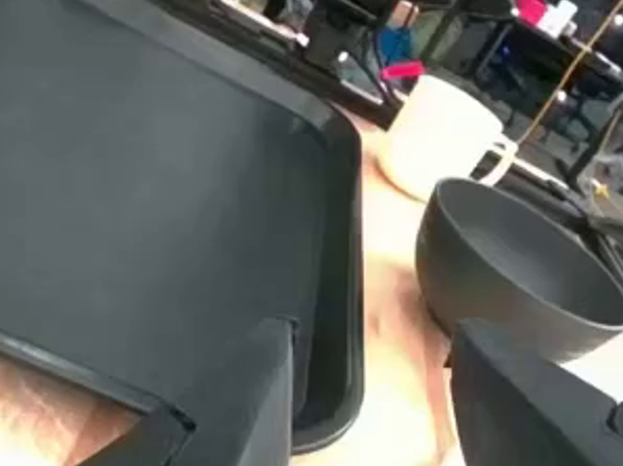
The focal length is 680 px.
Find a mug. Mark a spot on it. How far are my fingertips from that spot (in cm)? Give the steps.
Where the fingertips would meet: at (386, 358), depth ≈ 10.9 cm
Mug: at (444, 130), depth ≈ 60.6 cm
Ahead = object depth − fingertip depth = 60.6 − 10.9 = 49.7 cm
Right of the fingertips ≈ 10.0 cm
Down from the fingertips ≈ -11.8 cm
Total distance = √(ahead² + right² + down²) = √(49.7² + 10.0² + (-11.8)²) = 52.1 cm
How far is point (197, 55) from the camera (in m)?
0.637
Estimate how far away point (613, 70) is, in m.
3.885
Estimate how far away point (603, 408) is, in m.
0.072
